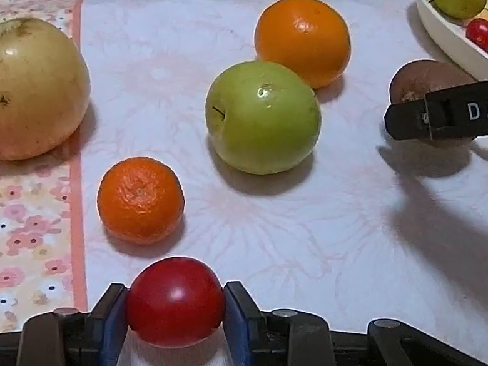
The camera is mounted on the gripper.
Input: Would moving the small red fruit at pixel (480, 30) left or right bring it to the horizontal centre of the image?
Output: left
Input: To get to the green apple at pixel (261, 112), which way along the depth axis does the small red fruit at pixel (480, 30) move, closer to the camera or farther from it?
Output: closer
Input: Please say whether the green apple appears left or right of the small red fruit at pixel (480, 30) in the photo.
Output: left
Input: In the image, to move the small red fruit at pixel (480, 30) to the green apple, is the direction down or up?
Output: down
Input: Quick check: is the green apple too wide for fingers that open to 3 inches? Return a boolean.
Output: false
